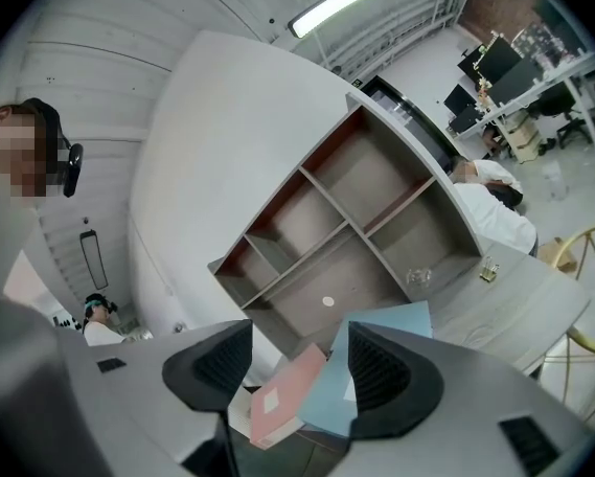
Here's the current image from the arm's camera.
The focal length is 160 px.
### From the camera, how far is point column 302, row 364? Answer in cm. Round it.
47

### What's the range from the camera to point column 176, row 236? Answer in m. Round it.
1.02

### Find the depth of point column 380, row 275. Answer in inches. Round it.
21

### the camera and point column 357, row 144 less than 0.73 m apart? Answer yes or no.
Yes.

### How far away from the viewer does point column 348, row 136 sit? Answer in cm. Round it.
48

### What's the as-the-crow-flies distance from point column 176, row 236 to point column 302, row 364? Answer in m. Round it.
1.18

